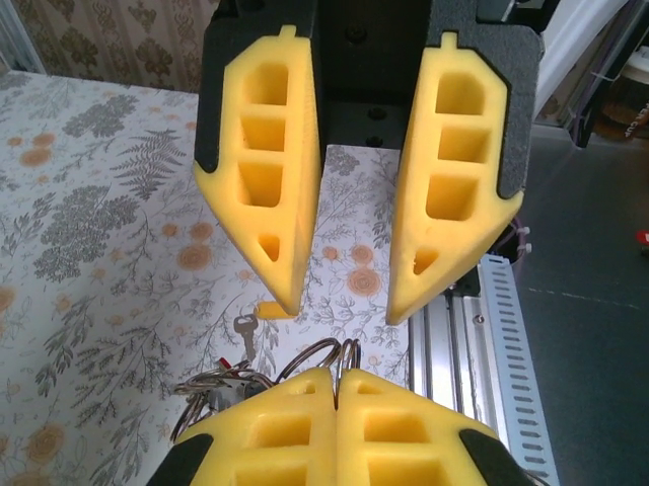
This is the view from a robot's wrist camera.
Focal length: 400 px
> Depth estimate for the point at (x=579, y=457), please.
Around 361 mm
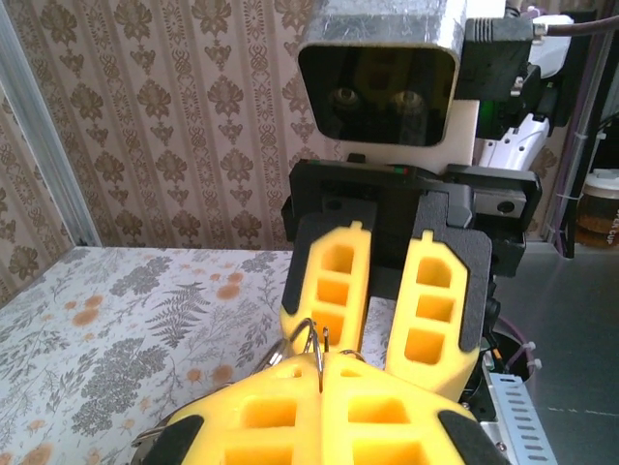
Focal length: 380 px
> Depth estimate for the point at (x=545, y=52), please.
Around 373 mm
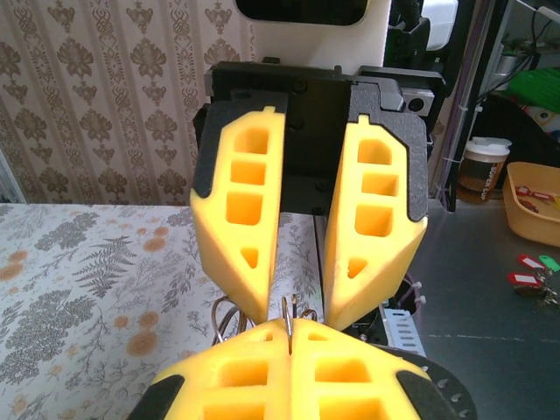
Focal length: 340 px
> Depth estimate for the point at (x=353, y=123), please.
Around 115 mm
